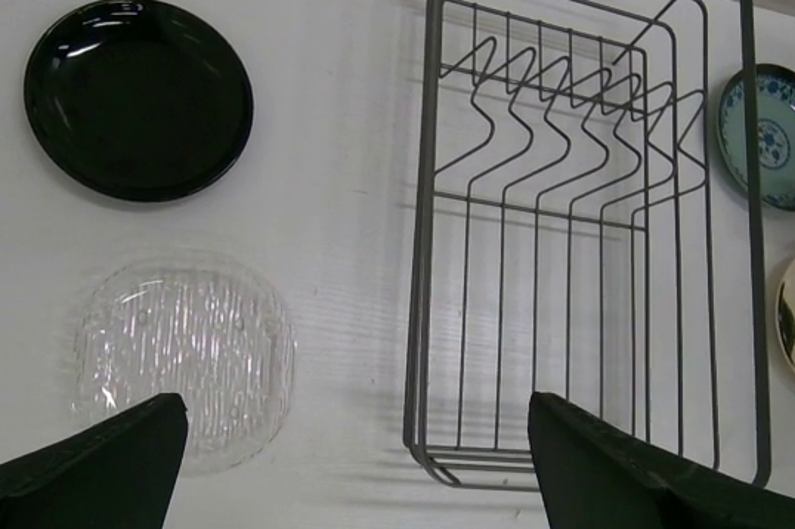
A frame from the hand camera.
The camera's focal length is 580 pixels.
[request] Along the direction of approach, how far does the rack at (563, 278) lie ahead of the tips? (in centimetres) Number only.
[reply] 26.2
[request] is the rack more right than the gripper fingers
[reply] Yes
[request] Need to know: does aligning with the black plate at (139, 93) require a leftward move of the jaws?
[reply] Yes
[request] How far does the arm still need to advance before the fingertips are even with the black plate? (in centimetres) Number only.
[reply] 31.0
